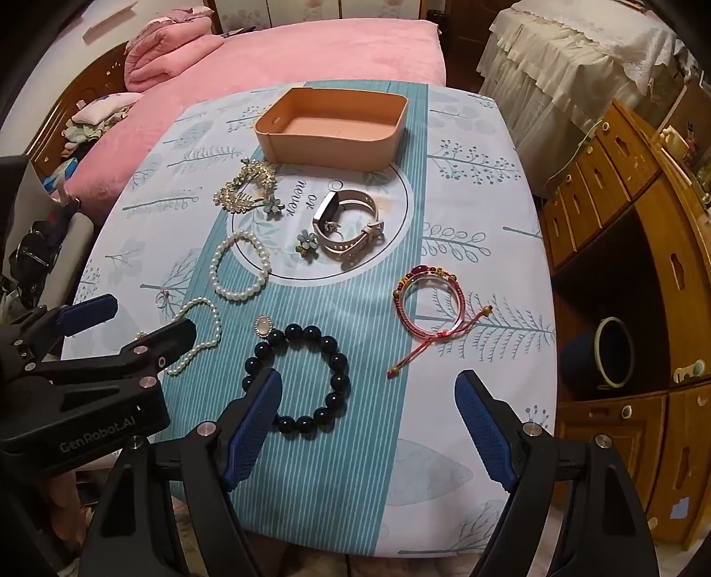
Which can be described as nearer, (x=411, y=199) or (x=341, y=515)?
(x=341, y=515)

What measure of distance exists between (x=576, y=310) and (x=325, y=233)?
1141 mm

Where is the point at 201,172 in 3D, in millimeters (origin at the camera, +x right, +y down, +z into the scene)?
(-237, -190, 304)

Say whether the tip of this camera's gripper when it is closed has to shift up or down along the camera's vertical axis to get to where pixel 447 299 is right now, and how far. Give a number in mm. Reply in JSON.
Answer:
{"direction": "up", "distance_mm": 41}

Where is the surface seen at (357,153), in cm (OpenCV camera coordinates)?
(-1.1, -16.4, 26.2)

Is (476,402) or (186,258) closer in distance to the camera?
(476,402)

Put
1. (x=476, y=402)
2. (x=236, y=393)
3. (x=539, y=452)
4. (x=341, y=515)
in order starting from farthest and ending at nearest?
(x=236, y=393) → (x=341, y=515) → (x=476, y=402) → (x=539, y=452)

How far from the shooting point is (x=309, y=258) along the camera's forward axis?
25.0 centimetres

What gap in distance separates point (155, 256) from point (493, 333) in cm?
38.6

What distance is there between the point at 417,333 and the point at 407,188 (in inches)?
6.40

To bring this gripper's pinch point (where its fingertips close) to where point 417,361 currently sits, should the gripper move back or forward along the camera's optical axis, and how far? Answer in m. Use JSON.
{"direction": "forward", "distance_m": 0.088}

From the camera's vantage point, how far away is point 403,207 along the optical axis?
269 mm

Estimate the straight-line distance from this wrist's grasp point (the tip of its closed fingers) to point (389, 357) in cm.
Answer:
9.1

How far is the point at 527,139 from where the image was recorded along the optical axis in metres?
0.848

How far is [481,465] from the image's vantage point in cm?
18.5

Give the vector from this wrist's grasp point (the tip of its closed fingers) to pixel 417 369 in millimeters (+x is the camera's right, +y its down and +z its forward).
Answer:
(40, 16, 85)

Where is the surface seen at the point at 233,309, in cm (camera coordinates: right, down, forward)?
(-12.6, 0.4, 23.4)

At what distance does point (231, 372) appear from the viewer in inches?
8.43

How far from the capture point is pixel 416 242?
0.835 ft

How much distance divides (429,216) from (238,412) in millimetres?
248

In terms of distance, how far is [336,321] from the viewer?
0.751 feet

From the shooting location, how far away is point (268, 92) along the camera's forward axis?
1.248 feet

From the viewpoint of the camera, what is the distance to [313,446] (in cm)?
19.4

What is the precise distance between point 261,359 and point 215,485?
0.166 metres

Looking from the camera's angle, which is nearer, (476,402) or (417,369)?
(476,402)

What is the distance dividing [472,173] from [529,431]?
307mm

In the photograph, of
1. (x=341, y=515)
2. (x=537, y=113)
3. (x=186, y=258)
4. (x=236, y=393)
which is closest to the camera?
(x=341, y=515)
